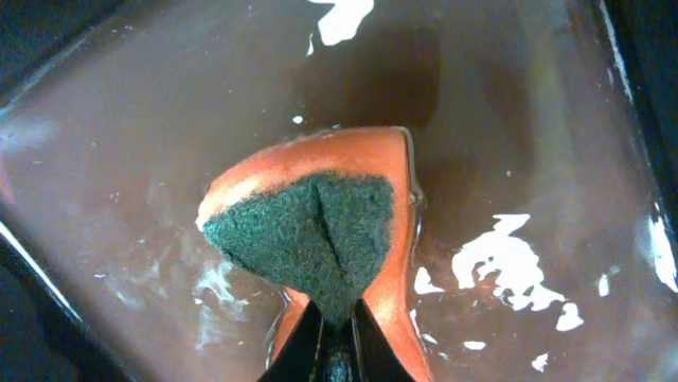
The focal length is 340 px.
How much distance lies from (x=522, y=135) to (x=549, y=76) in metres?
0.01

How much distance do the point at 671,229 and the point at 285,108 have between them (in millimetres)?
110

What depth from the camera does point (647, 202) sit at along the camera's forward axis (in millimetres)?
91

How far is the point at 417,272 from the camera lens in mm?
102

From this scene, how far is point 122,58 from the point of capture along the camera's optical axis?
9.3 centimetres

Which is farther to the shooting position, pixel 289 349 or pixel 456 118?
pixel 456 118

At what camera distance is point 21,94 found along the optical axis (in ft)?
0.33

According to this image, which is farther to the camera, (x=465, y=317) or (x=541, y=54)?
(x=465, y=317)

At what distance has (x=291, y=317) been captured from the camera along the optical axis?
10.9 centimetres

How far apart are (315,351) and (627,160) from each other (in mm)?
91

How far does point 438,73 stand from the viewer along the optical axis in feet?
0.28

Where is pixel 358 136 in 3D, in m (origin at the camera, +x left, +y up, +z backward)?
(-0.006, 0.013, -0.088)

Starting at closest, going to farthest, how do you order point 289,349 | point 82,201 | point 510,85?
point 289,349 → point 510,85 → point 82,201

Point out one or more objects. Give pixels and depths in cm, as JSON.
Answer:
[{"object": "dark brown-black tray", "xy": [551, 126], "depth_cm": 8.8}]

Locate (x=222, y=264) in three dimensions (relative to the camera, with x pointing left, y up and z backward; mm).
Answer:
(36, -24, -110)

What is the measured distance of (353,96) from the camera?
0.296 feet

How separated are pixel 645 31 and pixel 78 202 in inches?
6.31

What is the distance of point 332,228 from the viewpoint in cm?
8.2
